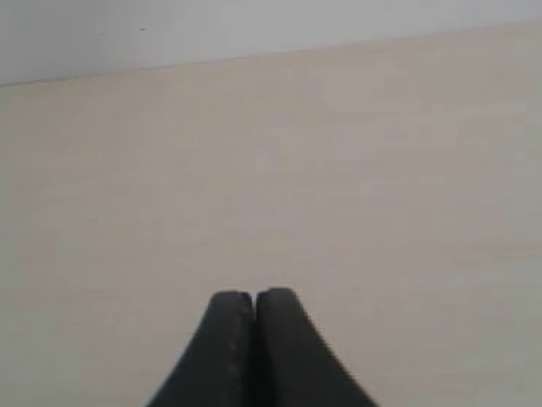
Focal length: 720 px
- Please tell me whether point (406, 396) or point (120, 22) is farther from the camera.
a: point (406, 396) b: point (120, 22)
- b
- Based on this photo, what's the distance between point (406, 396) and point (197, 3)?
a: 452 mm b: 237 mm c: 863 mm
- a
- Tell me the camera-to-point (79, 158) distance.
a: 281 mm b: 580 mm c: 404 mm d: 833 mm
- b
